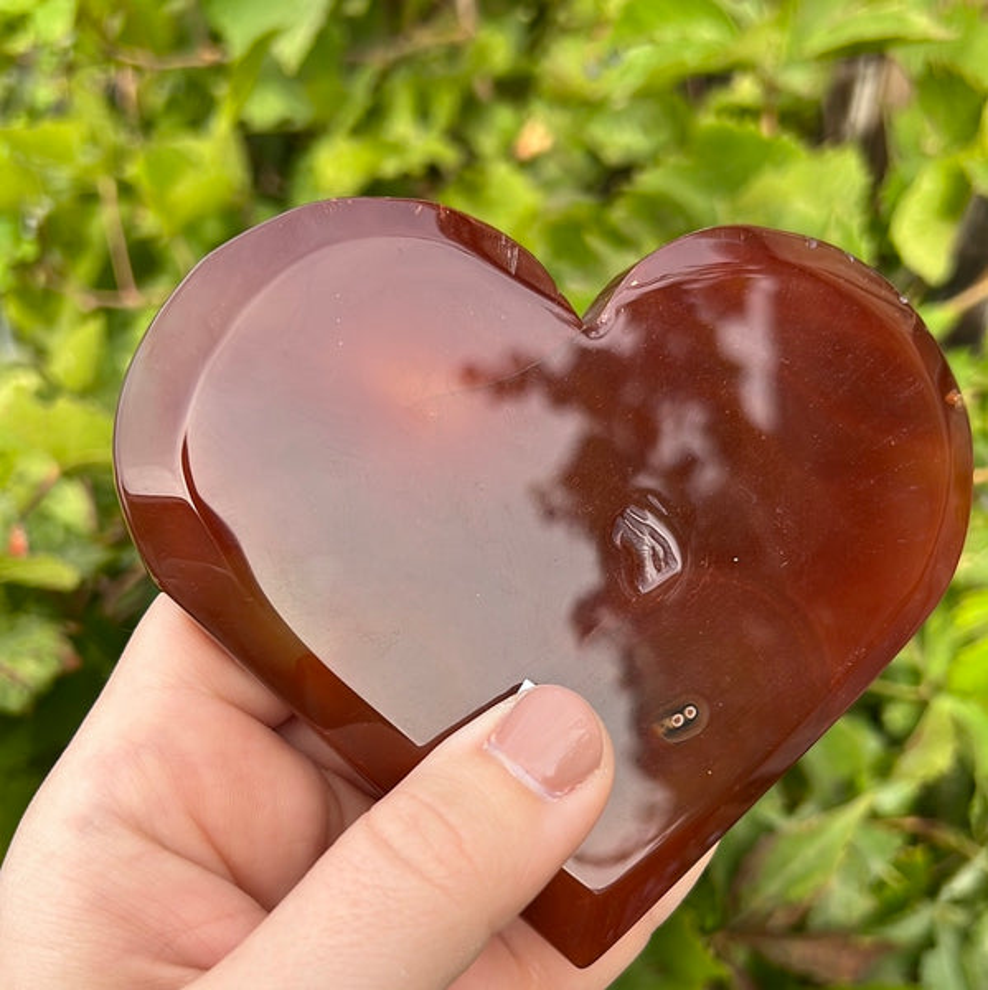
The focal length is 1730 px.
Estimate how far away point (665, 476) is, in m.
0.23
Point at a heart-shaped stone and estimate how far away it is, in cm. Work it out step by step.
Position in the image: (551, 504)
Endpoints: (122, 418), (947, 576)
Size in the image = sqrt((947 - 122)^2 + (576 - 418)^2) = 840 px
True size: about 11.2 cm
Distance from the camera = focal length * true size / size in the image = 1730 * 11.2 / 840 = 23.1 cm
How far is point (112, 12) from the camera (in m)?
0.34
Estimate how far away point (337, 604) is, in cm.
23.0
